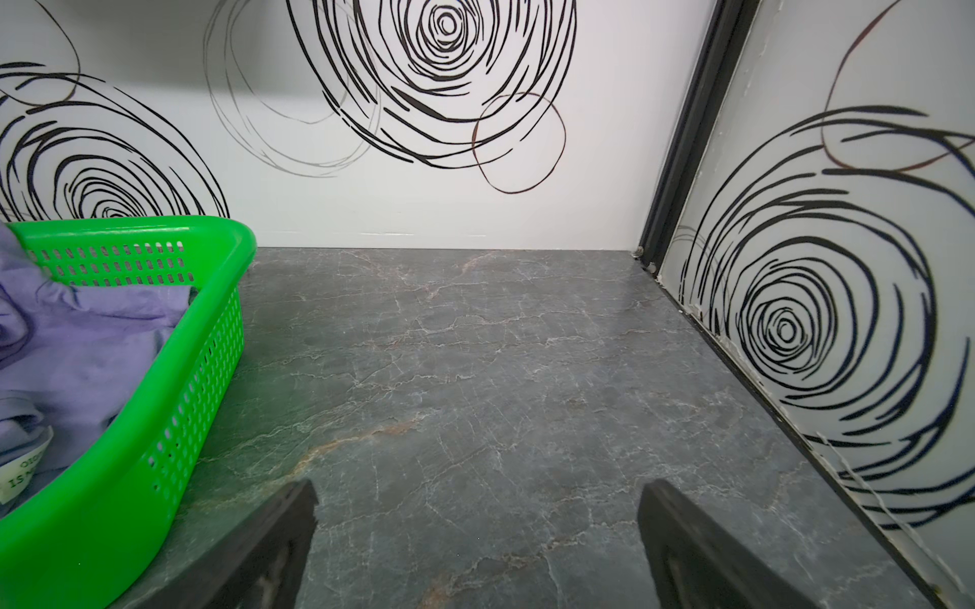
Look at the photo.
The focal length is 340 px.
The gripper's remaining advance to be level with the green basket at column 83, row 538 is 1.9 cm.
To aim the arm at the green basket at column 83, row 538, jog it 16.0 cm to the left and 5.3 cm down.
